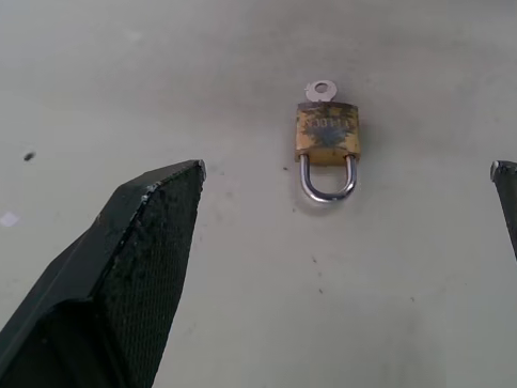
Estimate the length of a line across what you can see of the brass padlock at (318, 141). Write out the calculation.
Physical size ≈ 2.3 cm
Opposite edges: (296, 141), (358, 141)
Apparent size = 358 - 296 = 62 px
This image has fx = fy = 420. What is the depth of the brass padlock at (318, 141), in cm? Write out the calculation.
Depth = focal length * physical size / apparent size = 420 * 2.3 / 62 = 15.6 cm
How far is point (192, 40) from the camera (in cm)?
19.5
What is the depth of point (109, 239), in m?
0.064
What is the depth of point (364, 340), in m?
0.121
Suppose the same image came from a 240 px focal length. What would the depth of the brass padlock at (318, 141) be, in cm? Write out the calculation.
Depth = focal length * physical size / apparent size = 240 * 2.3 / 62 = 8.9 cm
